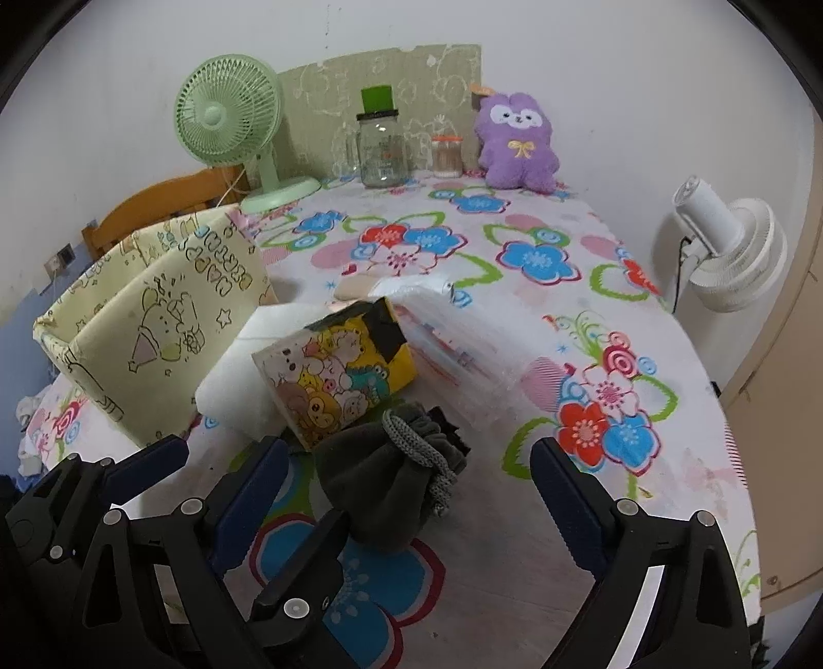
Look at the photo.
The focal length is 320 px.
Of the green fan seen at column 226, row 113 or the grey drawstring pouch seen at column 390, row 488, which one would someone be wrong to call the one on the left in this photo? the grey drawstring pouch
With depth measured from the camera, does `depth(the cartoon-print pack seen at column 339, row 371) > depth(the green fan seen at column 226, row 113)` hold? no
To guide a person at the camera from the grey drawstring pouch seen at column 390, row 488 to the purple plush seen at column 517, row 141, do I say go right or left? right
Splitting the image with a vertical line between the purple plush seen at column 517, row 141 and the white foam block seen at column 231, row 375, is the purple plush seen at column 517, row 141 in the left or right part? right
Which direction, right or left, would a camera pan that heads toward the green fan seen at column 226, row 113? left
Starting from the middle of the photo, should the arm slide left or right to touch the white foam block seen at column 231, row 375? left
